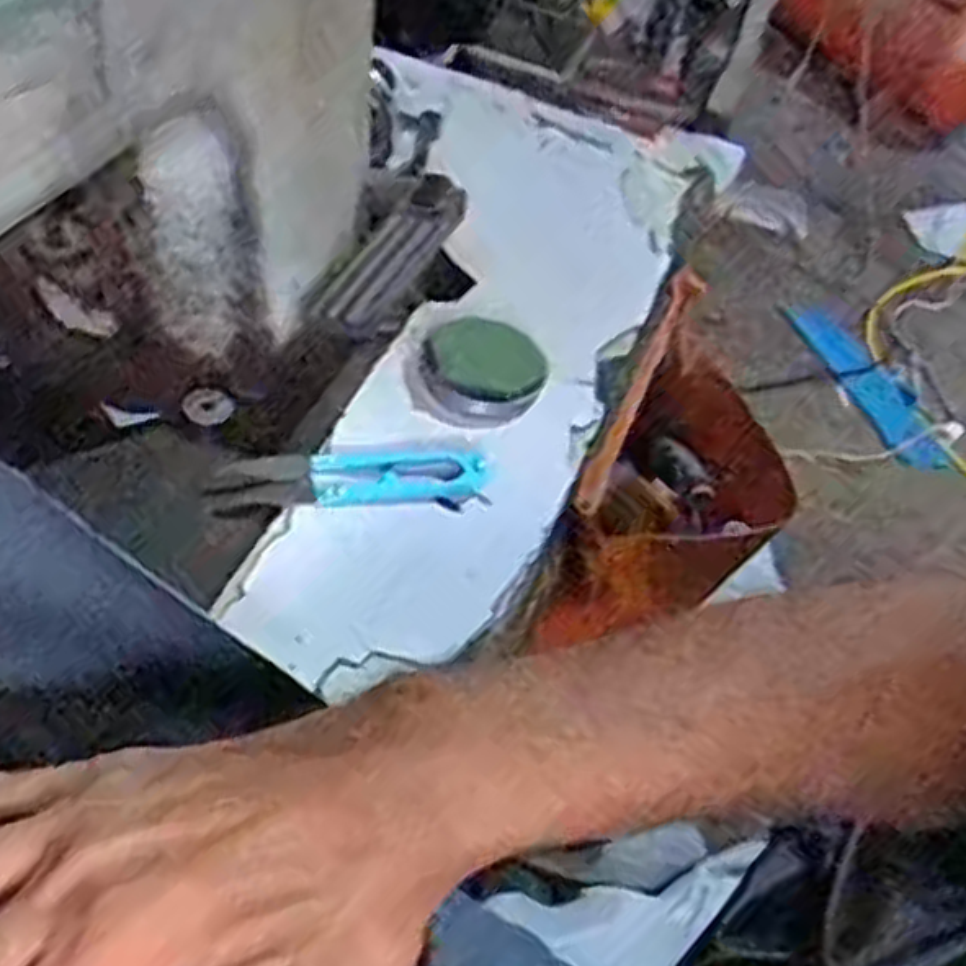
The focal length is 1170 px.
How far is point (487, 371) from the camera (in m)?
0.498
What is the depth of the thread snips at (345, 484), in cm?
46.5
